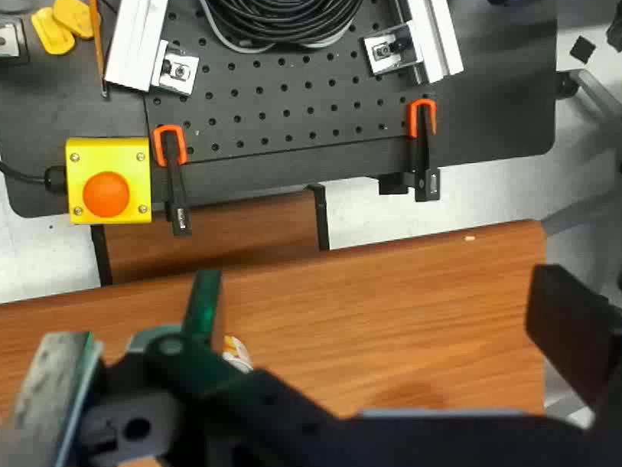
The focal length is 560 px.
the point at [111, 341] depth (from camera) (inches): 21.3
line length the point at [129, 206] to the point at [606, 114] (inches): 50.3
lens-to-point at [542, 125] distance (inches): 26.0
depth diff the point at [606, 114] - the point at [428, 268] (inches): 30.6
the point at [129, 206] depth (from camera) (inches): 19.8
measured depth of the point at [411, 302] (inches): 24.5
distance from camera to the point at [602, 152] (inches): 59.5
